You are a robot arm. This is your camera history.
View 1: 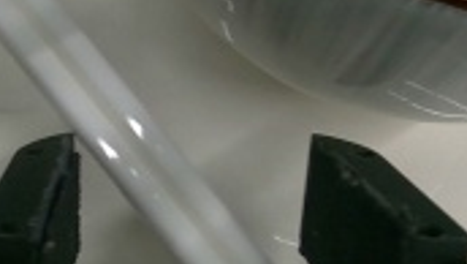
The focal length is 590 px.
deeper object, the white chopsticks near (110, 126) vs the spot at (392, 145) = the spot at (392, 145)
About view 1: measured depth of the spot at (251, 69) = 145 mm
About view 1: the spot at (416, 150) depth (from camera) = 143 mm
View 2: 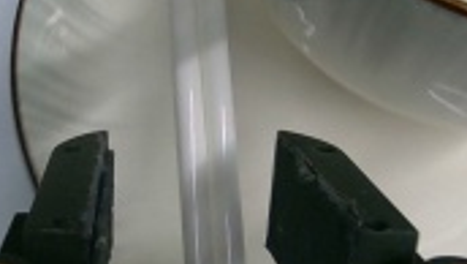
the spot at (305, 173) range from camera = 90 mm
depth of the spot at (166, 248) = 139 mm
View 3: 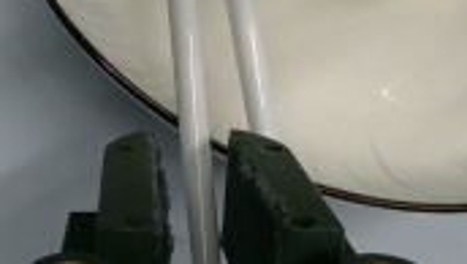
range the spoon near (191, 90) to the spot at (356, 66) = 72 mm
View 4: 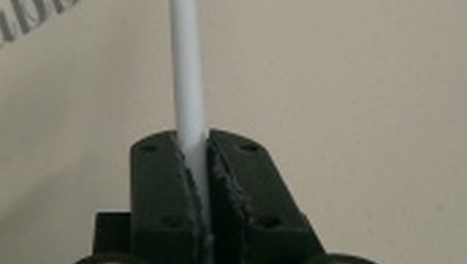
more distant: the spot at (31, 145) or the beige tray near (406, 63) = the beige tray near (406, 63)
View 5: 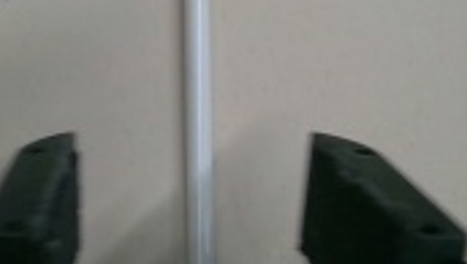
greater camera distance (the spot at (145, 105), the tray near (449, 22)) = the tray near (449, 22)
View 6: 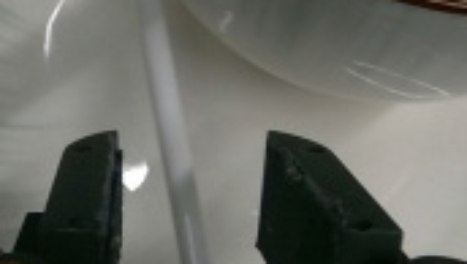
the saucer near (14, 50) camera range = 148 mm
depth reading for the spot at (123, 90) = 157 mm
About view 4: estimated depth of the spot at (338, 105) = 193 mm
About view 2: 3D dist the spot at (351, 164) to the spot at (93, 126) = 74 mm
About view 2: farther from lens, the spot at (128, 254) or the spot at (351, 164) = the spot at (128, 254)
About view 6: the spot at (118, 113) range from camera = 154 mm
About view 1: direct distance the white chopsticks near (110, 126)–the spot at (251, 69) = 62 mm
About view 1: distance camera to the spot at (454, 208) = 138 mm
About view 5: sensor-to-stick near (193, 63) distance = 143 mm
